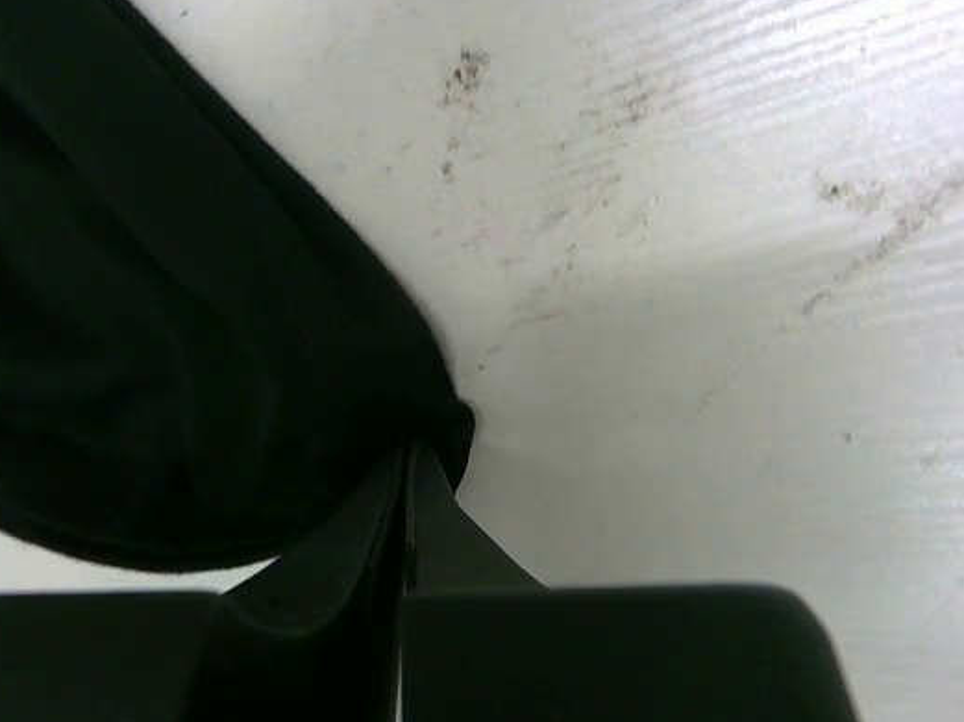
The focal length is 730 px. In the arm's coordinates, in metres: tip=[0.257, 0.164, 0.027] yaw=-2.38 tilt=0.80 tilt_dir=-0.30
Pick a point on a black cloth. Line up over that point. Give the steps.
Black cloth: pixel (121, 341)
Where the gripper would land: (427, 449)
Error right in the image: about -0.088 m
Error up in the image: about 0.019 m
Image right, in the arm's axes = (cos(yaw), sin(yaw)) = (cos(-2.38), sin(-2.38)) = (-0.724, -0.690)
Image up, in the arm's axes = (-sin(yaw), cos(yaw)) = (0.690, -0.724)
Move = error right * image right + error up * image up = -0.088 * (-0.724, -0.690) + 0.019 * (0.690, -0.724) = (0.077, 0.047) m
Goal = tip + move = (0.257, 0.164) + (0.077, 0.047) = (0.334, 0.211) m
Distance to move = sqrt(0.077^2 + 0.047^2) = 0.090 m
Lined up to begin with (within 0.02 m)? 0.090 >= 0.02, so no
